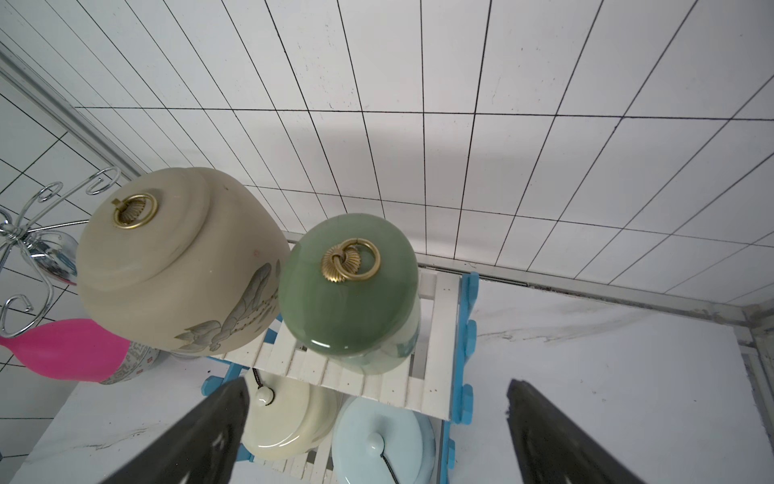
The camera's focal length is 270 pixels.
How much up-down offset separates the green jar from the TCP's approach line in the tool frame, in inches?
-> Up by 0.5 in.
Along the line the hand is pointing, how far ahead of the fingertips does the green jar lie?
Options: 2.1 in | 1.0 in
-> 2.1 in
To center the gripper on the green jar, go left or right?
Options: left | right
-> left
